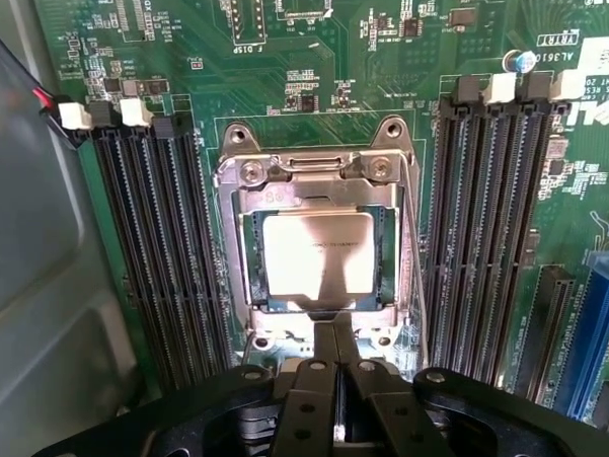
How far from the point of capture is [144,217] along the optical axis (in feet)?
0.523

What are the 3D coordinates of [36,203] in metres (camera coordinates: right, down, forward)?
(-0.092, -0.009, 0.135)

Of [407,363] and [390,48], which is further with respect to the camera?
[407,363]

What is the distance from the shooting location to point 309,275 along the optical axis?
0.162 meters

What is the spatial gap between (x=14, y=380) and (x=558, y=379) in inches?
8.88

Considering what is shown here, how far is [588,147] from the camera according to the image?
14.5cm

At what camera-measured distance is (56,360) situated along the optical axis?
144mm

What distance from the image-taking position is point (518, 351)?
18.2cm

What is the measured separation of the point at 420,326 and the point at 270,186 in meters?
0.092

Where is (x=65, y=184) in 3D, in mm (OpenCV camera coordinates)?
(-91, -17, 150)

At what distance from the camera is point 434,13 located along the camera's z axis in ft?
0.424

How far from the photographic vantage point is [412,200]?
0.153 m

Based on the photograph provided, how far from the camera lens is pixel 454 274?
0.539ft

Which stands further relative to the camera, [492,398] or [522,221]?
[522,221]

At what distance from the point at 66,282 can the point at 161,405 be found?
0.084 meters

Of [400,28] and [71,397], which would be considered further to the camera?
[71,397]

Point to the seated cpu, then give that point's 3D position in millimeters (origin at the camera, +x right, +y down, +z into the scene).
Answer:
[317, 259], at (5, 13, 159)

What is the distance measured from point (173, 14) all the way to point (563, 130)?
0.465 feet
